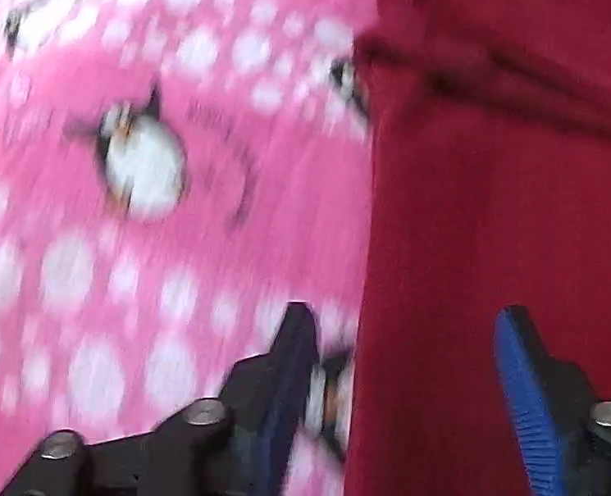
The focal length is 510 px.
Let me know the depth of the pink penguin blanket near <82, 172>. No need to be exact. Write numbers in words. one hundred sixty-five millimetres
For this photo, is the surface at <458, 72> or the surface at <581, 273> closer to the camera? the surface at <581, 273>
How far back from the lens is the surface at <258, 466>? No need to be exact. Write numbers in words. seventy-five millimetres
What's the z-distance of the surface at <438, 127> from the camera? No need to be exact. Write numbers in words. one hundred ninety-three millimetres
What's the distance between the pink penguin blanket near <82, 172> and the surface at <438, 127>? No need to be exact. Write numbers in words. one hundred thirty-seven millimetres
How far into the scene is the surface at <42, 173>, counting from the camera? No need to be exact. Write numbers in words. one hundred sixty-one millimetres
